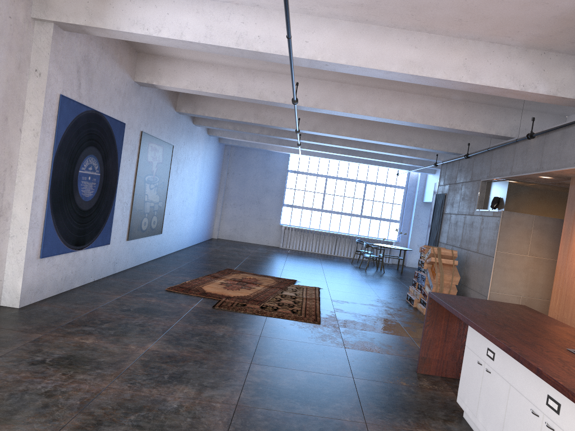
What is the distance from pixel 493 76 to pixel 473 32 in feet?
1.93

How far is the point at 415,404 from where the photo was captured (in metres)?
4.79

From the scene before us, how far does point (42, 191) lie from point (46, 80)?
4.45 ft

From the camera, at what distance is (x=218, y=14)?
19.2ft

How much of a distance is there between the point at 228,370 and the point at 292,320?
101 inches

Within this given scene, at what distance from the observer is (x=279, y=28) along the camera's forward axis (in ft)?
19.2

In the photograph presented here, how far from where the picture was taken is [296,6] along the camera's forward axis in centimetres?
564

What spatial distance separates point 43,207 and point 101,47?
2.59 meters

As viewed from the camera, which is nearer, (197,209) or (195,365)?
(195,365)

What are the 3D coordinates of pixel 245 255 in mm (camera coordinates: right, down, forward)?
(-1892, 872, 14807)

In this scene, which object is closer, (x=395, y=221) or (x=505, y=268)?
(x=505, y=268)

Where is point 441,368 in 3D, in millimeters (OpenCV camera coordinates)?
(1554, 1659, 5805)

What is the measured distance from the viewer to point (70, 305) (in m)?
6.56

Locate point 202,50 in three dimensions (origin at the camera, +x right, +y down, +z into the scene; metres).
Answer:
(-1.32, -2.18, 6.16)

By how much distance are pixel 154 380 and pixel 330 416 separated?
160cm

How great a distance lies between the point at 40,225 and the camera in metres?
6.31

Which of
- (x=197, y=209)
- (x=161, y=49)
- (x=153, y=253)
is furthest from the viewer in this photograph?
(x=197, y=209)

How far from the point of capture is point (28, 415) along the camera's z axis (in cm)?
352

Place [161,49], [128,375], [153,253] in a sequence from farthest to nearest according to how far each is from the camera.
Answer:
[153,253], [161,49], [128,375]

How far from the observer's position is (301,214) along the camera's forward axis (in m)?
19.2

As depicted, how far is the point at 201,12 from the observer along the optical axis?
19.2 ft

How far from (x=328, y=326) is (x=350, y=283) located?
489cm

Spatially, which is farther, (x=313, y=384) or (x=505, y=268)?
(x=505, y=268)
